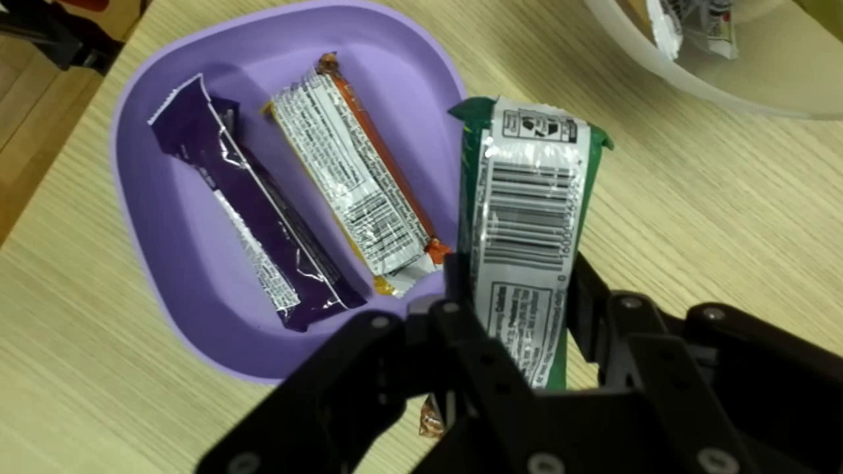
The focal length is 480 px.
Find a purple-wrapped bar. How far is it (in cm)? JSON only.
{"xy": [308, 290], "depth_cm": 25.2}
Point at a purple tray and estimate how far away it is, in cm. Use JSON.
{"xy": [253, 53], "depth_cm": 24.6}
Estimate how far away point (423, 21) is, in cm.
24.8
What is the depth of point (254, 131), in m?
0.260
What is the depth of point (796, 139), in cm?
25.0
